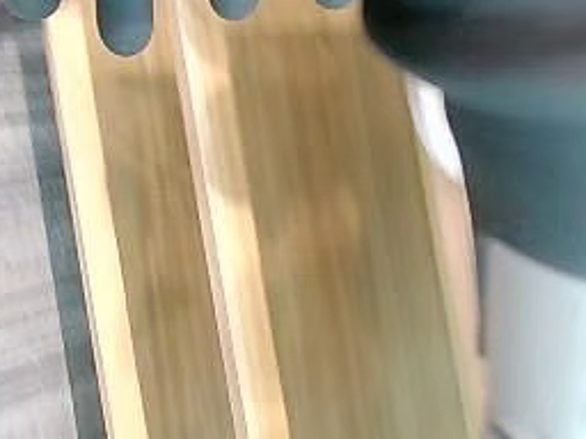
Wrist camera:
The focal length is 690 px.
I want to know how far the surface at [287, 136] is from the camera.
43.0 cm
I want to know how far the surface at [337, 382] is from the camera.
45.8 cm
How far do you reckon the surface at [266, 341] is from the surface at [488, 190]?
37.8 cm
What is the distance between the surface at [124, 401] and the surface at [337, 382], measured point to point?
19.7 cm
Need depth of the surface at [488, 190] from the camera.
5.6 cm
